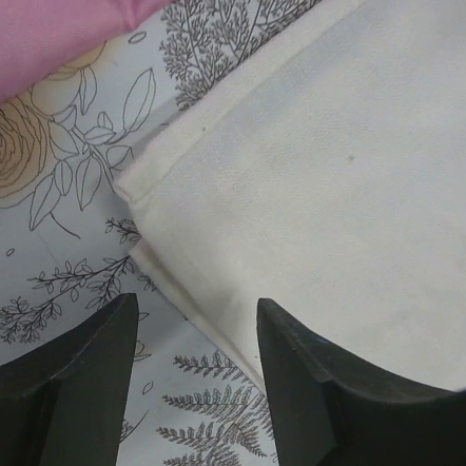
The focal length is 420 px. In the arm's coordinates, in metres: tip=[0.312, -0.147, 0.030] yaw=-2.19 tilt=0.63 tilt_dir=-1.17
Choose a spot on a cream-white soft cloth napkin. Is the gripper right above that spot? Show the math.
Cream-white soft cloth napkin: at (353, 181)
Where the gripper would land: (182, 290)
Offset right in the picture: about 0.075 m
Offset up in the picture: about 0.038 m
Picture right, in the arm's axes = (cos(yaw), sin(yaw)) = (cos(-2.19), sin(-2.19)) = (-0.580, -0.814)
Picture up, in the arm's axes = (-sin(yaw), cos(yaw)) = (0.814, -0.580)
Move = offset right * picture right + offset up * picture up = 0.075 * (-0.580, -0.814) + 0.038 * (0.814, -0.580) = (-0.013, -0.083) m
Goal = tip + move = (0.312, -0.147) + (-0.013, -0.083) = (0.299, -0.230) m
Distance to move = sqrt((-0.013)^2 + (-0.083)^2) = 0.084 m
Lined up (within 0.02 m)? 0.084 >= 0.02, so no
